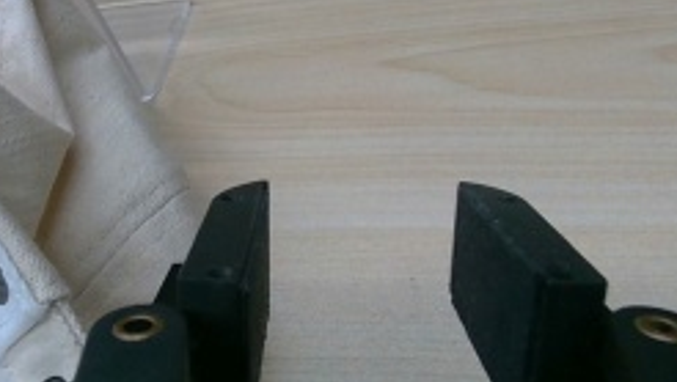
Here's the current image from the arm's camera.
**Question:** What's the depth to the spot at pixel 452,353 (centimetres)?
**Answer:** ~15.1 centimeters

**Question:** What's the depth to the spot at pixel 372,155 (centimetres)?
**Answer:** ~19.3 centimeters

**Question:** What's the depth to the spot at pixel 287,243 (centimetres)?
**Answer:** ~17.8 centimeters

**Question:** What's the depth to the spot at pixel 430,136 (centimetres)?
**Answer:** ~19.4 centimeters

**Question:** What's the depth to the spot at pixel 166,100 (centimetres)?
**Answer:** ~22.6 centimeters

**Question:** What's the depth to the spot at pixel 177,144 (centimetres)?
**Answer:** ~21.1 centimeters

